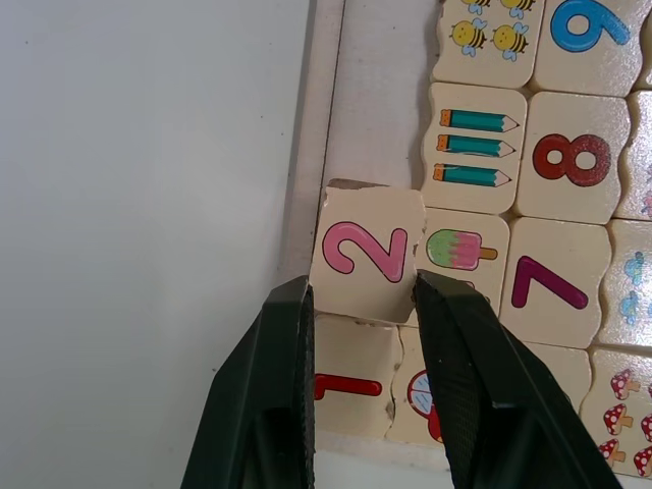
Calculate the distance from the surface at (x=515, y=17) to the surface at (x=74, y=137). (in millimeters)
138mm
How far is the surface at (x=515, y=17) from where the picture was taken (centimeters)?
11.1cm
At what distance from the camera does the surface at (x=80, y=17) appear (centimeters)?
12.5cm
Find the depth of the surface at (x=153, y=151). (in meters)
0.125m
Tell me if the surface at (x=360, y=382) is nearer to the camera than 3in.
Nope
